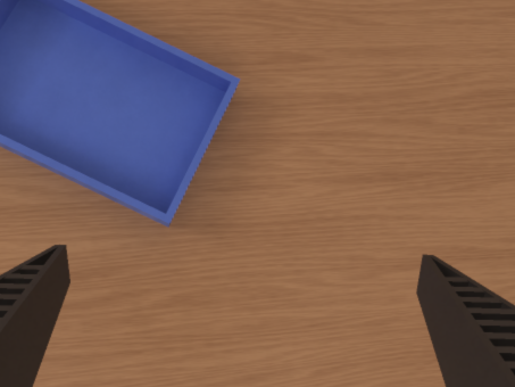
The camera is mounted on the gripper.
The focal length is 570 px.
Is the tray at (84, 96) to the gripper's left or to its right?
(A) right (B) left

B

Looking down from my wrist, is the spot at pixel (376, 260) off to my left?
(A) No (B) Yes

A

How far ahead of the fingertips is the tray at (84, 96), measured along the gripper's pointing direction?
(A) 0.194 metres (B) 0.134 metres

A

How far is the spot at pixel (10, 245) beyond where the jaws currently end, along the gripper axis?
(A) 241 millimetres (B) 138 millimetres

B

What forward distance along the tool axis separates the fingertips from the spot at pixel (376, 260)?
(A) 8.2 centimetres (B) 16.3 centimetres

B

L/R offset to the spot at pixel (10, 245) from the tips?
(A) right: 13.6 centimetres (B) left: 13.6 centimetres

B

